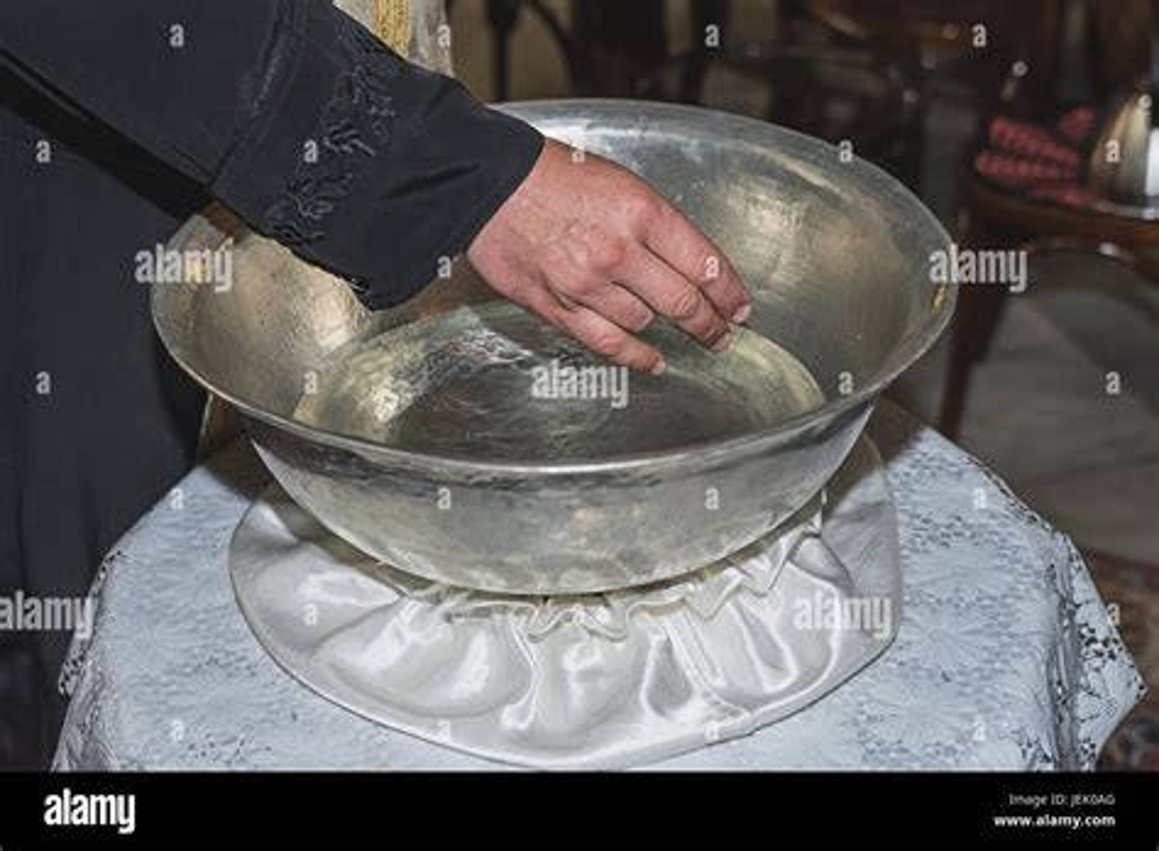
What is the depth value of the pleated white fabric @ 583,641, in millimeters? Around 1722 mm
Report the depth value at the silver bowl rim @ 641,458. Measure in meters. Around 1.511 m
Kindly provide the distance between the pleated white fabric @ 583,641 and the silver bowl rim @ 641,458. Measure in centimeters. Around 23.9 cm
